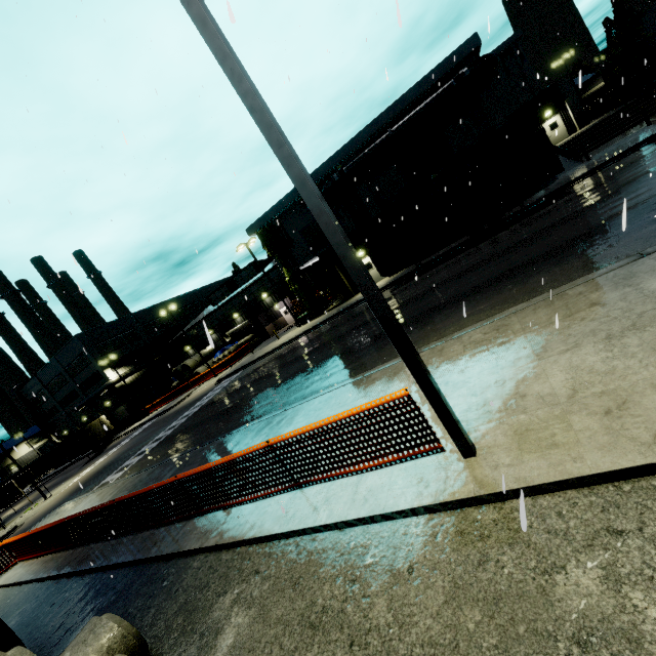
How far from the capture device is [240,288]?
47.8m

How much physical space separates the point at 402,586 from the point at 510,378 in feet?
11.7

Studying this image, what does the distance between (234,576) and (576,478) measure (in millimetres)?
5150

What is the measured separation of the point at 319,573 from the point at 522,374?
4.29m

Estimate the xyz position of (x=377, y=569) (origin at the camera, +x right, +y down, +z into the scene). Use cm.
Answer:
(60, 289, 393)

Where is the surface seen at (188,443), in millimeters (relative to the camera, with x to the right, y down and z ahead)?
(-7138, 5883, 16734)

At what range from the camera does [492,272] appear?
1261cm

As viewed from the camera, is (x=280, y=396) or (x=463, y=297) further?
(x=280, y=396)

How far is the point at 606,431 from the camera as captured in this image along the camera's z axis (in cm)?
364

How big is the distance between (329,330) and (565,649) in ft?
67.2

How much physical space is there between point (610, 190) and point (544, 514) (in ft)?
50.8

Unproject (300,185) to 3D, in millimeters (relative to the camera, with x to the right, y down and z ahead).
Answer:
(-320, -1687, 3869)

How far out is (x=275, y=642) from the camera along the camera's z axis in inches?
152

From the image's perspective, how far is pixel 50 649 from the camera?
655 cm

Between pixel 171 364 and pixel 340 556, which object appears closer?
pixel 340 556

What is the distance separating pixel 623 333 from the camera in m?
4.88

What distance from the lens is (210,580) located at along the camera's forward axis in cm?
557

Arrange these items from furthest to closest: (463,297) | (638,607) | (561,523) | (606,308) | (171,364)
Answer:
1. (171,364)
2. (463,297)
3. (606,308)
4. (561,523)
5. (638,607)

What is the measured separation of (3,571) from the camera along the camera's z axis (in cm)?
1359

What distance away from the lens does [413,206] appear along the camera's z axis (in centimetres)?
2653

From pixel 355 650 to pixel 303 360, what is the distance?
1546cm

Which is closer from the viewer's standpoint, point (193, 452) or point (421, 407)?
point (421, 407)

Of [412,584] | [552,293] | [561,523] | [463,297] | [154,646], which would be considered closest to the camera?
[561,523]
